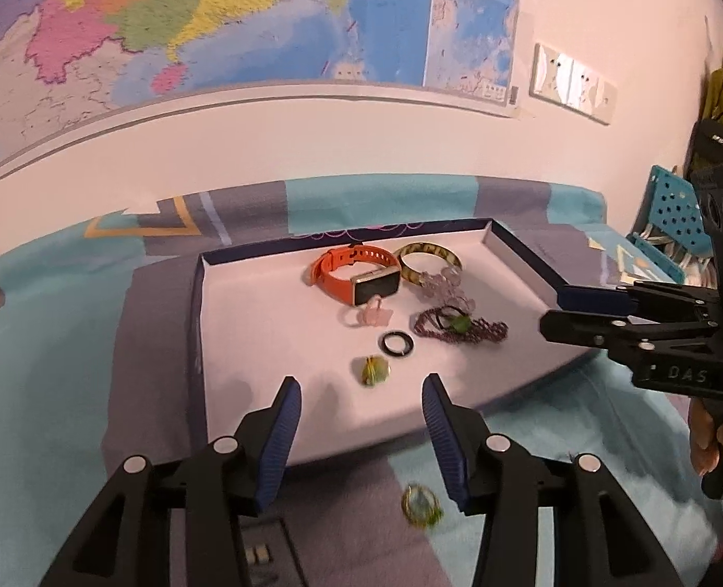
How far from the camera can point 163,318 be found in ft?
0.709

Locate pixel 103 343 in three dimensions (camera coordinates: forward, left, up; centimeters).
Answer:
(19.2, 20.6, -3.9)

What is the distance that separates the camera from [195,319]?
0.189 meters

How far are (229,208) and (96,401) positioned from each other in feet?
0.756

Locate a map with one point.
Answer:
(254, 28)

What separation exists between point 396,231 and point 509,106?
0.901 ft

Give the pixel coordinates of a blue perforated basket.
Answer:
(671, 216)

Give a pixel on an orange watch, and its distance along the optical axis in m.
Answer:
(358, 278), 0.234 m

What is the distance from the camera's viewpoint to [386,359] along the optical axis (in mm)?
198

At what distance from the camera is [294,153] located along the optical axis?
1.048ft

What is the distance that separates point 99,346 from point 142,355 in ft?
0.169

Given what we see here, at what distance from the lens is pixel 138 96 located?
0.705ft

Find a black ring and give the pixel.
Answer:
(398, 343)

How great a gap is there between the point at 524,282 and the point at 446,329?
0.124 metres

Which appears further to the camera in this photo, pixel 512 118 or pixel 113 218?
pixel 512 118

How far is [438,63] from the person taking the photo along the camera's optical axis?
297mm

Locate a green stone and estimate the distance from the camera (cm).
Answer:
(462, 325), 22.7 cm

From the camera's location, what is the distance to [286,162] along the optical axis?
323 millimetres

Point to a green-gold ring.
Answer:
(421, 505)

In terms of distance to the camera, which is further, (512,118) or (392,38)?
(512,118)

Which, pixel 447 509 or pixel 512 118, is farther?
pixel 512 118

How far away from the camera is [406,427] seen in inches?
6.76

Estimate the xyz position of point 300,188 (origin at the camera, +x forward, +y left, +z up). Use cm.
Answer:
(33.2, 6.6, 11.4)
